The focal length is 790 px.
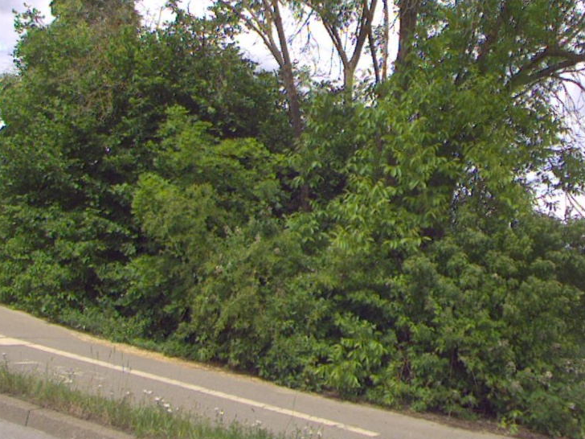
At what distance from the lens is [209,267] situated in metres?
11.4

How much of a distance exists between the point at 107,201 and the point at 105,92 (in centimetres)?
220

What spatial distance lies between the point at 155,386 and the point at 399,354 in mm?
3502

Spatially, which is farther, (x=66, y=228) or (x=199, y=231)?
(x=66, y=228)

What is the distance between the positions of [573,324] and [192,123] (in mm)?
7161

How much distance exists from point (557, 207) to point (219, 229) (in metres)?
5.14

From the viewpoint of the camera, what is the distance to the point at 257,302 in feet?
35.4

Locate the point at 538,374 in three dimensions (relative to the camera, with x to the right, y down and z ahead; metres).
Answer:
(3.28, 1.99, 10.47)

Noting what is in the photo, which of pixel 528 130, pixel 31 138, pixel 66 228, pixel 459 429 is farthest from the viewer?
pixel 31 138

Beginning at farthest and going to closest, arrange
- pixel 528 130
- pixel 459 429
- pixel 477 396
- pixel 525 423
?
pixel 528 130 > pixel 477 396 > pixel 525 423 > pixel 459 429

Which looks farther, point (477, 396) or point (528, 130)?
point (528, 130)

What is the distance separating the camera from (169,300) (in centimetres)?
1293

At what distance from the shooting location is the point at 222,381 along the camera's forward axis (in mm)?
10490

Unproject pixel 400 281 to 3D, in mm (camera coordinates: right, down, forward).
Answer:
(1594, 879, 11643)

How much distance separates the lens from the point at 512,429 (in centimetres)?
943

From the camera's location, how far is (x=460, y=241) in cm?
1116

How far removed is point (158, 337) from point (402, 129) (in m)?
5.18

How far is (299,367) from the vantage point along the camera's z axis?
11137mm

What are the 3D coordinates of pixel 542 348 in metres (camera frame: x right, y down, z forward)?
(3.40, 1.69, 10.72)

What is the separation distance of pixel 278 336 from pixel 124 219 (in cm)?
458

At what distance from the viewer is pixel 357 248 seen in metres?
10.8

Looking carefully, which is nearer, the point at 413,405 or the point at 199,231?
the point at 413,405

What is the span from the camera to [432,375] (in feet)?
34.9
